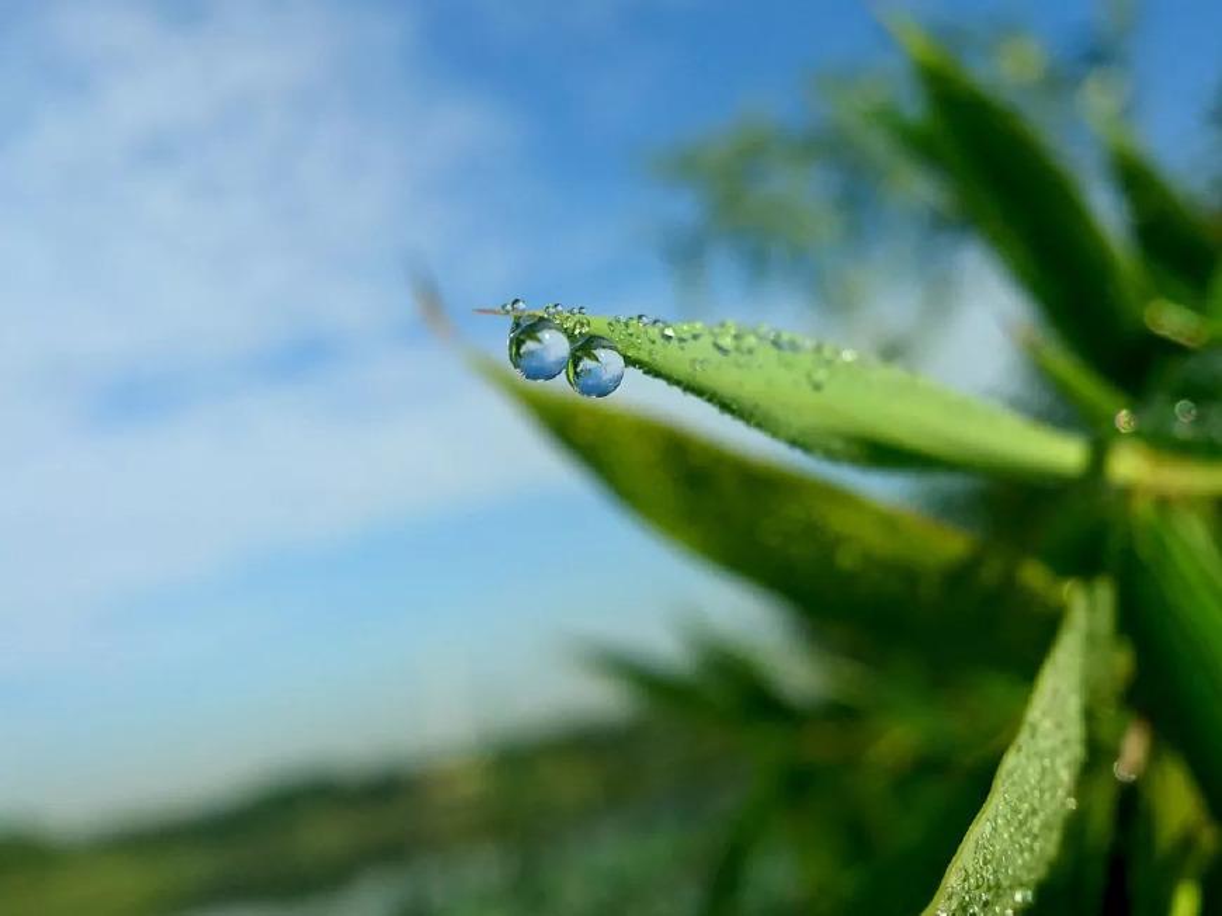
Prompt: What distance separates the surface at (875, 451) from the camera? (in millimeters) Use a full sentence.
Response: Along the camera's viewing axis, the surface at (875, 451) is 124 mm out.

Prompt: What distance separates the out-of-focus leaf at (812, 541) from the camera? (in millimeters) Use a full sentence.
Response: Along the camera's viewing axis, the out-of-focus leaf at (812, 541) is 143 mm out.

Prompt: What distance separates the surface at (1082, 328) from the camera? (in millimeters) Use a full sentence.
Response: Along the camera's viewing axis, the surface at (1082, 328) is 162 mm out.

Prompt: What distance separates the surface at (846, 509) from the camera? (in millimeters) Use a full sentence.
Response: Along the camera's viewing axis, the surface at (846, 509) is 142 mm out.

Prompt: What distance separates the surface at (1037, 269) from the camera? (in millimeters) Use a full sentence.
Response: Along the camera's viewing axis, the surface at (1037, 269) is 160 mm out.

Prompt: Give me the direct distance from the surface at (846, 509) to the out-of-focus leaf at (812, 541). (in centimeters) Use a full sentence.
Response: A string stretched from the surface at (846, 509) to the out-of-focus leaf at (812, 541) would measure 0.4 cm.

